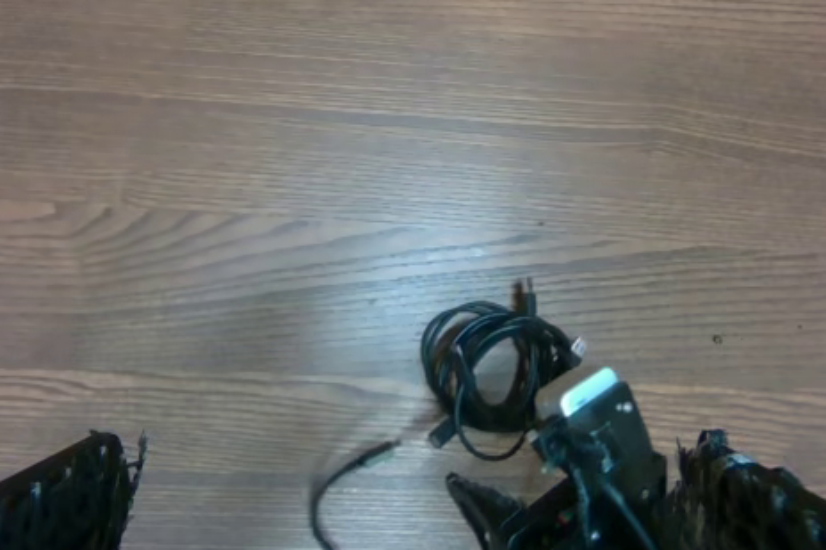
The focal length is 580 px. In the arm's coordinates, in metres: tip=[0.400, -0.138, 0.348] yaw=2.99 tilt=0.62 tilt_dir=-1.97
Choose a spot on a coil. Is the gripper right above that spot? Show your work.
Coil: pixel (488, 367)
Going straight down, the gripper lands at: (334, 374)
Offset right in the picture ≈ 0.121 m
Offset up in the picture ≈ 0.005 m
Picture right, in the arm's axes = (cos(yaw), sin(yaw)) = (cos(2.99), sin(2.99)) = (-0.989, 0.151)
Picture up, in the arm's axes = (-sin(yaw), cos(yaw)) = (-0.151, -0.989)
Move = offset right × picture right + offset up × picture up = 0.121 × (-0.989, 0.151) + 0.005 × (-0.151, -0.989) = (-0.120, 0.013) m
Goal = tip + move = (0.400, -0.138) + (-0.120, 0.013) = (0.280, -0.125) m
Length of the move = √((-0.120)² + 0.013²) = 0.121 m
Lined up (within 0.02 m)? 0.121 ≥ 0.02, so no
